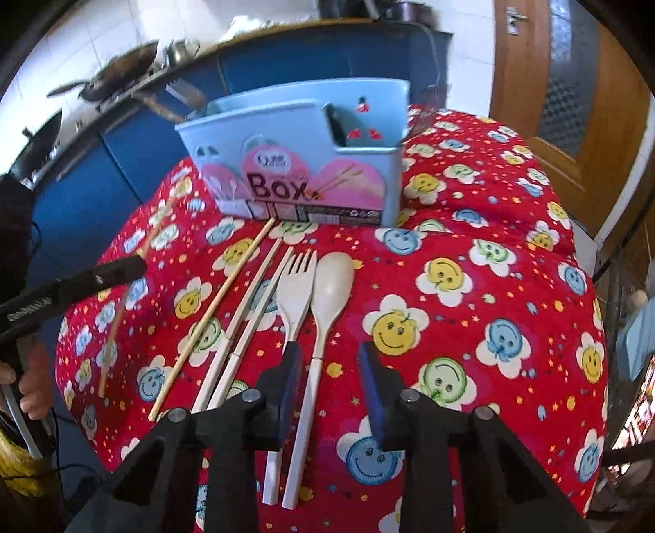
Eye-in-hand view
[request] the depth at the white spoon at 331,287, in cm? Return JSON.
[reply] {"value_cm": 15.8}
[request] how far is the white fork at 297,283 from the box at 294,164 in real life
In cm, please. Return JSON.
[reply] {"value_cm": 8.5}
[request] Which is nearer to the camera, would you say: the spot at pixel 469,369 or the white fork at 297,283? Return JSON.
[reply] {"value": "spot at pixel 469,369"}
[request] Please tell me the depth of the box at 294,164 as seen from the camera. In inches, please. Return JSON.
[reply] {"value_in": 6.5}
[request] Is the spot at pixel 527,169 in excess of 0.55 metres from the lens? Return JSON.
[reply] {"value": false}
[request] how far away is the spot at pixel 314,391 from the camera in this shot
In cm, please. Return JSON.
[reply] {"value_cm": 12.7}
